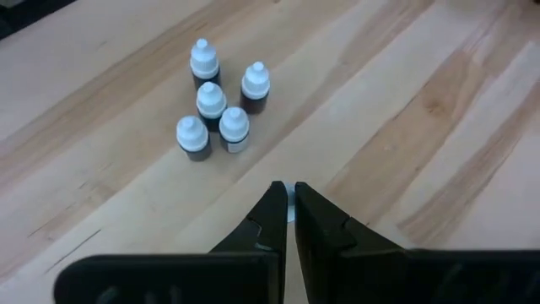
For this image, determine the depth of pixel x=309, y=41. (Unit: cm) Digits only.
22
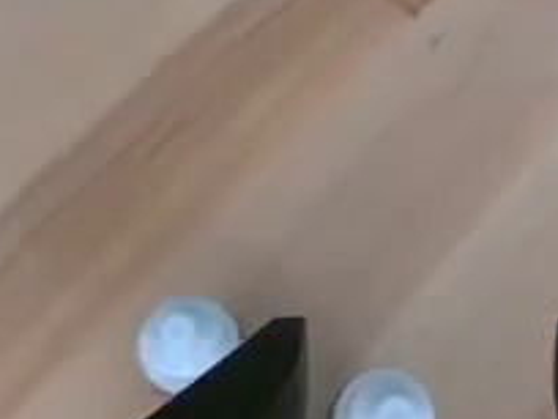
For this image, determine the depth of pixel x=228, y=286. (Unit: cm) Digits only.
19
